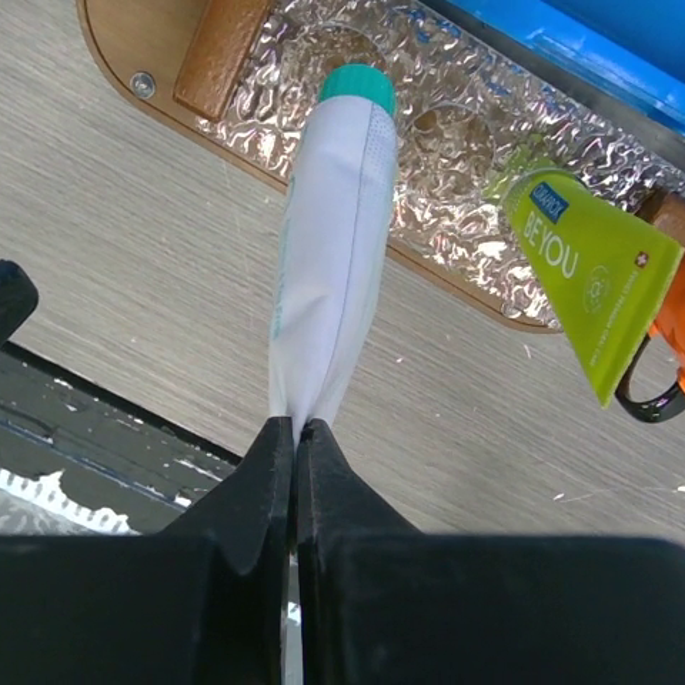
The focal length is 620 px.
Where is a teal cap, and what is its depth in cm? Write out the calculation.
Pixel: (356, 79)
Endpoints: (327, 79), (394, 94)
Span in the image = sqrt((394 - 327)**2 + (94 - 79)**2) = 69 px
Real span ~ 2.2 cm
Depth = focal length * real span / span in the image = 620 * 2.2 / 69 = 19.8 cm
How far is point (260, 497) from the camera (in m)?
0.09
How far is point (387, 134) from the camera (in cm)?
19.0
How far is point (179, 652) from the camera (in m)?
0.03
